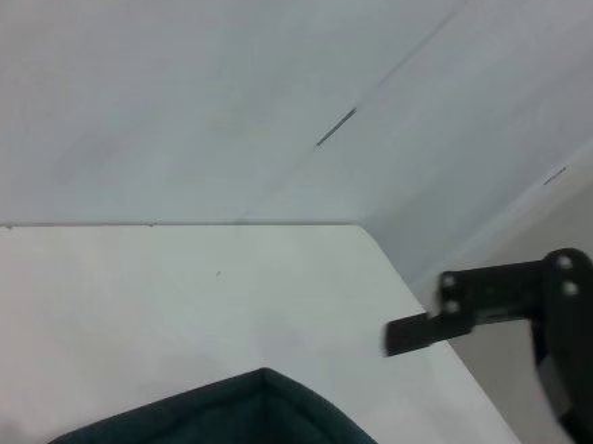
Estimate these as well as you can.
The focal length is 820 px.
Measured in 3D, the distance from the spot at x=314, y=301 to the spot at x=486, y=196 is 48.3 cm.
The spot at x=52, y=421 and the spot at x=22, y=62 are 18.3 cm apart.
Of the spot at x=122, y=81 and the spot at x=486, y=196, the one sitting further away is the spot at x=486, y=196.
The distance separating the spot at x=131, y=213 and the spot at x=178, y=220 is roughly 6.0 cm.
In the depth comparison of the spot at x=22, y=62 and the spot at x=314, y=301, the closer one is the spot at x=22, y=62.
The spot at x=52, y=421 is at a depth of 42.5 cm.
